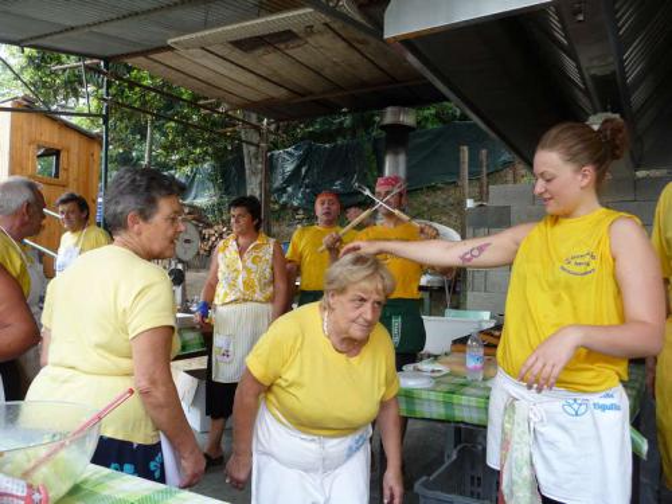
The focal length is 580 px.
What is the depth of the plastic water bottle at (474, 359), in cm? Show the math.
Opposite edges: (475, 331), (474, 381)
Real size ≈ 22.7 cm
Size in pixels = √((475 - 474)² + (381 - 331)²) = 50 px
Distance = focal length · real size / size in pixels = 580 · 22.7 / 50 = 263.3 cm
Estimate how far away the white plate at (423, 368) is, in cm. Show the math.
Opposite edges: (405, 365), (449, 372)
Real size ≈ 21.7 cm
Size in pixels = √((449 - 405)² + (372 - 365)²) = 45 px
Distance = focal length · real size / size in pixels = 580 · 21.7 / 45 = 279.7 cm
